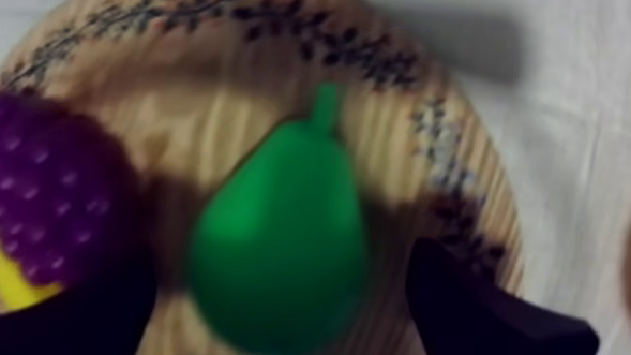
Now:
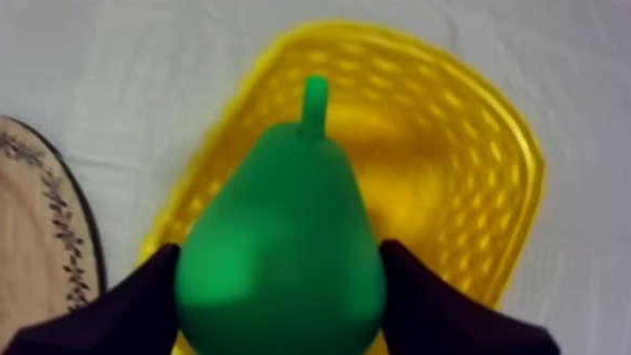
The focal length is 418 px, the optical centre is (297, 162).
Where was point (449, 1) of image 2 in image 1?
out of view
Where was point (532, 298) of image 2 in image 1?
out of view
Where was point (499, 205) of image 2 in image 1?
out of view
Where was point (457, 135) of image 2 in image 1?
out of view
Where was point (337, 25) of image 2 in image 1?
out of view
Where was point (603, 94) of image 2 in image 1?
out of view
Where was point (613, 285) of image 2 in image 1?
out of view
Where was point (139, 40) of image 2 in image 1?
out of view
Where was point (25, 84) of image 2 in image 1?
out of view
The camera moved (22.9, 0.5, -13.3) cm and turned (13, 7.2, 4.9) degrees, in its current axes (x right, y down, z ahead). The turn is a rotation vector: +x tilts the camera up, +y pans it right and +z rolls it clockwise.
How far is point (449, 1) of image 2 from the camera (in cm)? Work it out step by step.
Same point in image 1: out of view, so can't triangulate
Depth by eye: about 34.4 cm
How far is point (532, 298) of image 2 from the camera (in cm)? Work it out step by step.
Same point in image 1: out of view, so can't triangulate
Depth by eye: about 29.5 cm
